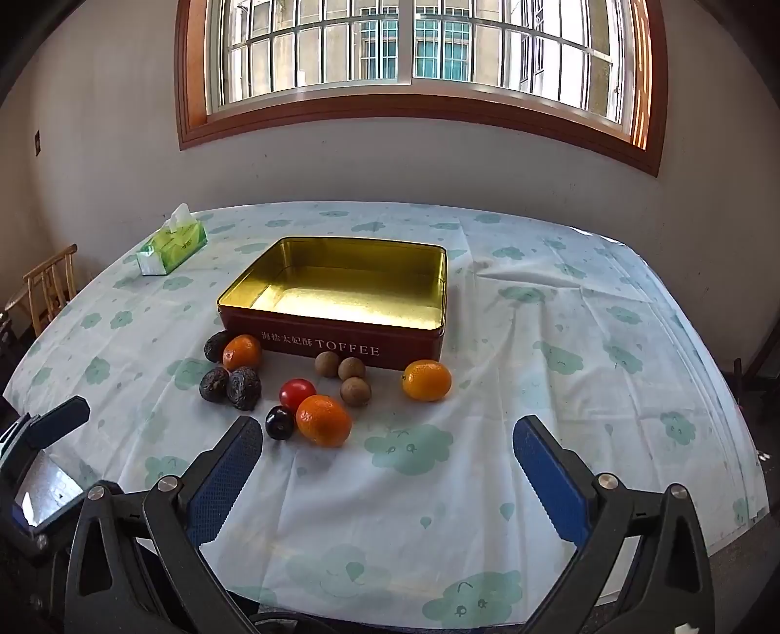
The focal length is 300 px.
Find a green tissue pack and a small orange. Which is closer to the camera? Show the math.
Green tissue pack: at (183, 234), depth ≈ 45.7 cm
Small orange: at (323, 421), depth ≈ 20.1 cm
Comparison: 20.1 < 45.7
Closer to the camera: small orange
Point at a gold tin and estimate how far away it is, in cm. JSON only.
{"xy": [369, 300], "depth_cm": 36.8}
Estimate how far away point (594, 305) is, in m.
0.374
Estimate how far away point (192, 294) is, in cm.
38.4
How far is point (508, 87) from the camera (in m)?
0.601
